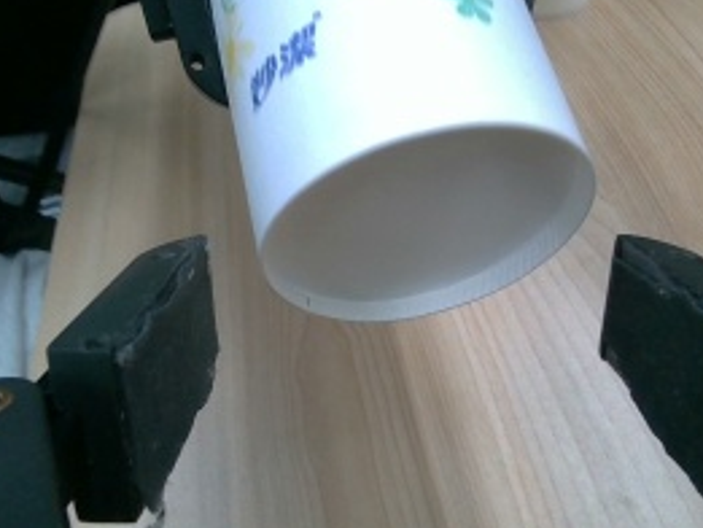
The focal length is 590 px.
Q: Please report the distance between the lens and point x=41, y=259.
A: 368 millimetres
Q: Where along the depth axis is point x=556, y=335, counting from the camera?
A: 214 millimetres
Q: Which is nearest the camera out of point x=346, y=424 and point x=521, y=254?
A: point x=521, y=254
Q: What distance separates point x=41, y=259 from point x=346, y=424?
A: 256 millimetres
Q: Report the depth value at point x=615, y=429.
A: 189 millimetres
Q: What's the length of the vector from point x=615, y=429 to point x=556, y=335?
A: 38 millimetres
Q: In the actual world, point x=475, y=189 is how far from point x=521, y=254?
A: 21 millimetres
